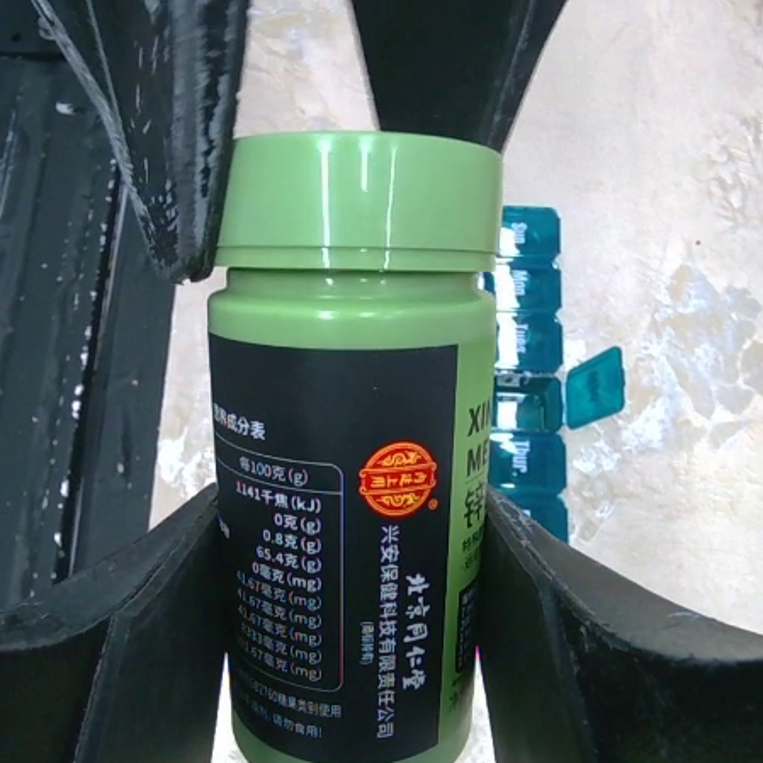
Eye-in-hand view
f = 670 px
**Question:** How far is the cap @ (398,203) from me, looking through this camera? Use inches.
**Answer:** 3.6 in

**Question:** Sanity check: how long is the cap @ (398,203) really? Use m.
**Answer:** 0.042 m

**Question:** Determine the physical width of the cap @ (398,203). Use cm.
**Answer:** 1.8 cm

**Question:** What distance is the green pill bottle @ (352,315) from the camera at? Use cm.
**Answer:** 9.4 cm

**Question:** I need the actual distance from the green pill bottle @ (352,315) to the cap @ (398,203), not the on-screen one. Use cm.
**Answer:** 1.6 cm

